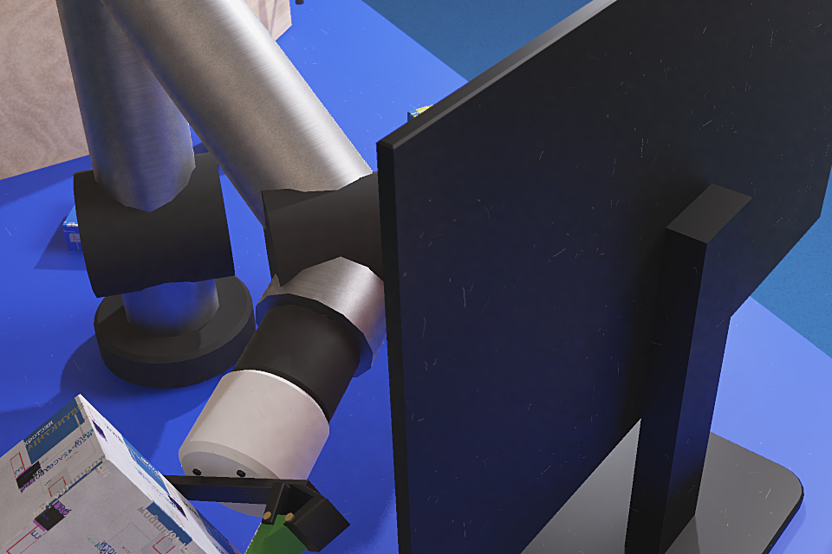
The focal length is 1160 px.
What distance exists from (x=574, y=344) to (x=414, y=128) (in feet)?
0.726

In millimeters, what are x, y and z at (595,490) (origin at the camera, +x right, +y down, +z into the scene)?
(131, 155, 841)

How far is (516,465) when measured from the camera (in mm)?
596

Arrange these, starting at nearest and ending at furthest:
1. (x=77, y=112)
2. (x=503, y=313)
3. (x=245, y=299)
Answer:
(x=503, y=313) → (x=245, y=299) → (x=77, y=112)

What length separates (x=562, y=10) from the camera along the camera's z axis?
115.75 inches

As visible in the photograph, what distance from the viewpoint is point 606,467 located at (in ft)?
2.815

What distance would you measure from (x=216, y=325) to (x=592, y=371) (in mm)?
421

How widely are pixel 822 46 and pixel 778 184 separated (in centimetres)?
9.5

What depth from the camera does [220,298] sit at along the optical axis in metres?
0.990

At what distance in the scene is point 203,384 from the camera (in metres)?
0.956

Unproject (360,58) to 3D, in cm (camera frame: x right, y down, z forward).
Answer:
(-6.8, -26.7, 141.2)

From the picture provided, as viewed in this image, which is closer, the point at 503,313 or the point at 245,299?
the point at 503,313

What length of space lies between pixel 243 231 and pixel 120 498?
62.5cm

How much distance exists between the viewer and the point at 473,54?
276.4 centimetres

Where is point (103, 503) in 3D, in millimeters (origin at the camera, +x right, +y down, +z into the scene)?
(-140, 101, 518)

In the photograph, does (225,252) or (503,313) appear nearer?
(503,313)

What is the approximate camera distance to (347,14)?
1.512 meters

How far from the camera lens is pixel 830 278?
2.046 metres

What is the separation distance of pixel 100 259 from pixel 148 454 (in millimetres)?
156

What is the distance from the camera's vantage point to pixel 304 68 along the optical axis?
1.394 meters

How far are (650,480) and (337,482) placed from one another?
242 mm

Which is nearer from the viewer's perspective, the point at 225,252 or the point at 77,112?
the point at 225,252

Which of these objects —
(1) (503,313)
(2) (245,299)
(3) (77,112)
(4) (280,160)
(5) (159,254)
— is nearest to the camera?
(1) (503,313)
